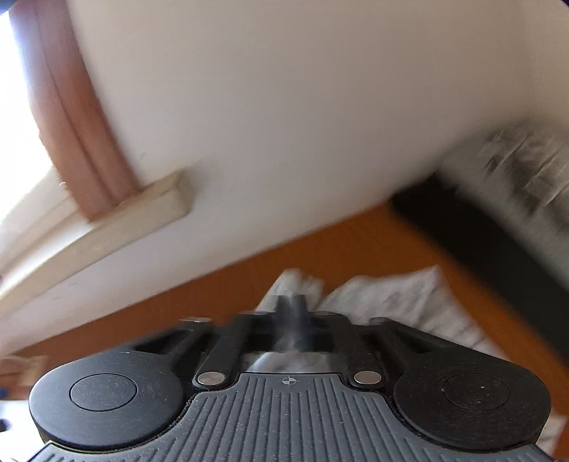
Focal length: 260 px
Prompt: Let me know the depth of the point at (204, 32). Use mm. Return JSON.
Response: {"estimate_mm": 161}

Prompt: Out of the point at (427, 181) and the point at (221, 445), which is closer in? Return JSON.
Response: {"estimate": "point at (221, 445)"}

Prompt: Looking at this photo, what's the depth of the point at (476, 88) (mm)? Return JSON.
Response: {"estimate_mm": 251}

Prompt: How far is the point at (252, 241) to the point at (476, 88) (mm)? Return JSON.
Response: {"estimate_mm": 355}

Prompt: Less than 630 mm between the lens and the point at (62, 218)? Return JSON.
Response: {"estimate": true}

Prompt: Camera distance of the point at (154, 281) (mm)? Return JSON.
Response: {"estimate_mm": 272}

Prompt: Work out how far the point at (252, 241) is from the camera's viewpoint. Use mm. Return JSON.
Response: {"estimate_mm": 281}

